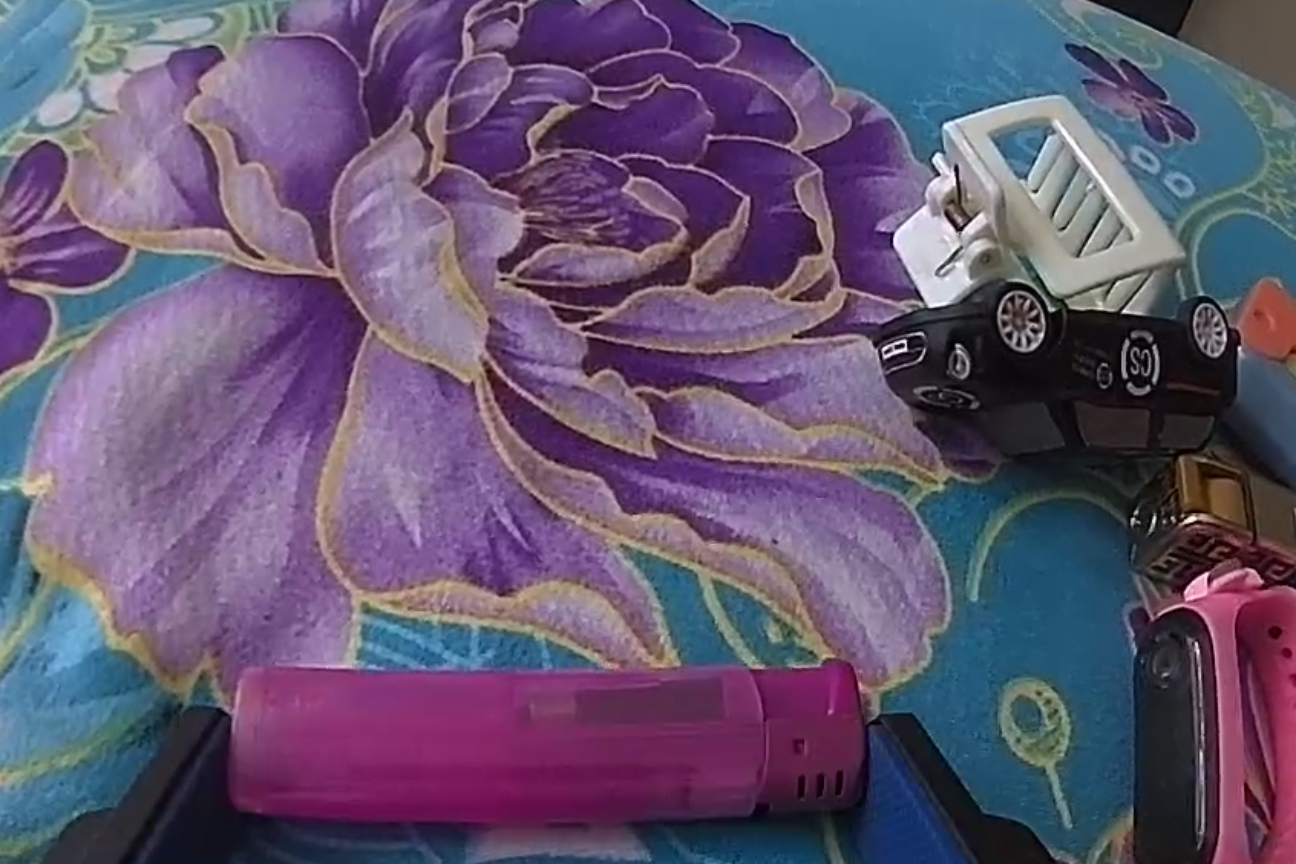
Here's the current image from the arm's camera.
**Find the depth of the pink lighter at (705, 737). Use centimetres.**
11.2 centimetres.

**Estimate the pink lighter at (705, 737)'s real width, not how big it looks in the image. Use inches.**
0.8 inches.

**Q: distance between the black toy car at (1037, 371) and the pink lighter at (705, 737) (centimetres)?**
7.9 centimetres.

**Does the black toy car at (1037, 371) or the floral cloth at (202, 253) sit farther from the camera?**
The floral cloth.

